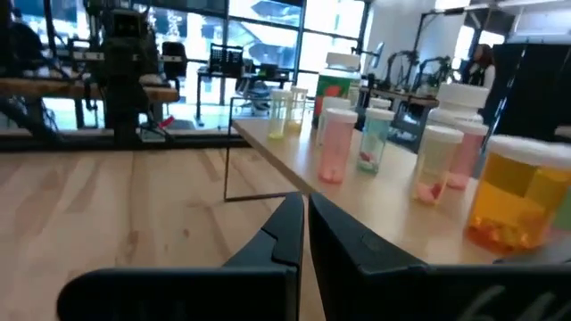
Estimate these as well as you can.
1. Filling the blank in 'the white cap at (442, 134) is to the ___ of the small pinkish medicine bottle at (342, 117)', which word makes it false, left or right?
left
2. From which side of the photo should a sideways-moving cover start so that the white cap at (442, 134) stays visible longer than the small pinkish medicine bottle at (342, 117), left or right?
left
